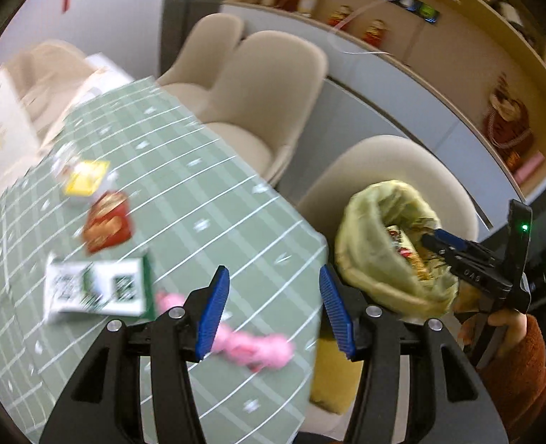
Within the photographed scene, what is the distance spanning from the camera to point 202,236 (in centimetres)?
25.0

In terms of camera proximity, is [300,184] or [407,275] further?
[300,184]

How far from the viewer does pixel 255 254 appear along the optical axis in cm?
25.7

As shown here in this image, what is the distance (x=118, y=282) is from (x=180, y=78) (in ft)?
4.095

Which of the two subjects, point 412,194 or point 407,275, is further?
point 412,194

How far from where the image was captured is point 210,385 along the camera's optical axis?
0.168 meters

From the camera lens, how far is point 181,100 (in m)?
0.894

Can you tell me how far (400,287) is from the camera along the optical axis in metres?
0.214

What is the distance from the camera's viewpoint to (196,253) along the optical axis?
0.238m

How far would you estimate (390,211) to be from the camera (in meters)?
0.366

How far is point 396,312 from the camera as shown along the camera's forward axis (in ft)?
0.749

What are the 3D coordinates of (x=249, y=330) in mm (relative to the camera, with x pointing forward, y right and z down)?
(209, -25, 115)

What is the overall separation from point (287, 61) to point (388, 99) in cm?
38.4

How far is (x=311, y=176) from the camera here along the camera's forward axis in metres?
1.079

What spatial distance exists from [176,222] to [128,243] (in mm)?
67

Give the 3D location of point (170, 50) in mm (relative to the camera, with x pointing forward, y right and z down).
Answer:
(1174, -805, -1347)

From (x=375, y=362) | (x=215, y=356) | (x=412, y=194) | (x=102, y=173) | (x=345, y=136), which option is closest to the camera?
(x=375, y=362)

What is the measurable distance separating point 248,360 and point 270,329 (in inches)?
1.93

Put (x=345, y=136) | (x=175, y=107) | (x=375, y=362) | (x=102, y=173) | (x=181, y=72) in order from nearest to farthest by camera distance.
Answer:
(x=375, y=362), (x=102, y=173), (x=175, y=107), (x=345, y=136), (x=181, y=72)

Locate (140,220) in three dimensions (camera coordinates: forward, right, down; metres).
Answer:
(0.237, -0.165, -0.001)

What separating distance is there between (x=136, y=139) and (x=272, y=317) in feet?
1.128

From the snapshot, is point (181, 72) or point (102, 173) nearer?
point (102, 173)

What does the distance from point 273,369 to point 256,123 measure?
0.861m
